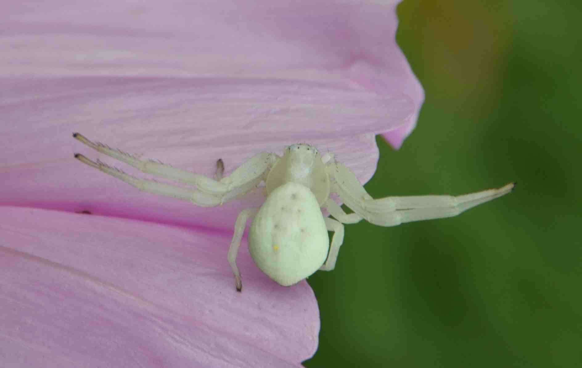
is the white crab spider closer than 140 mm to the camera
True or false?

True

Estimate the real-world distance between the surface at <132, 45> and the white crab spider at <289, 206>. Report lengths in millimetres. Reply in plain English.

They're about 12 mm apart.

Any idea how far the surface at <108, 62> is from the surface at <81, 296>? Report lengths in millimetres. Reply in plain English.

I get 12 mm.

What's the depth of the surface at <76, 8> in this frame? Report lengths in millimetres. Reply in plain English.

64 mm or so.

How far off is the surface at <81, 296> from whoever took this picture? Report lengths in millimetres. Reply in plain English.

62 mm.

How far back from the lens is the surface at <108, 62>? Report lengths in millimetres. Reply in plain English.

Around 64 mm.

